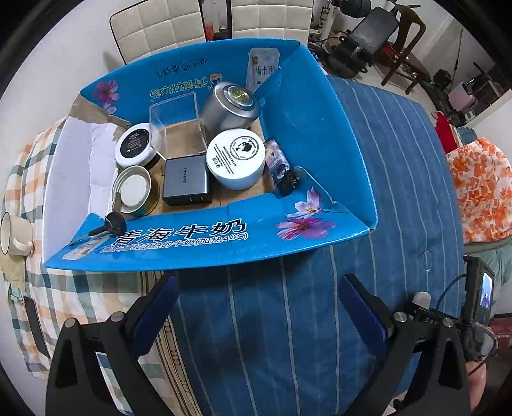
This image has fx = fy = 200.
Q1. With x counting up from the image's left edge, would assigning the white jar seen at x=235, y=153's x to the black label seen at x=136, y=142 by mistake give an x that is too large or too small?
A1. too large

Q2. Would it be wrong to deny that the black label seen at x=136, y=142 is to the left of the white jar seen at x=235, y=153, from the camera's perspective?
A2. yes

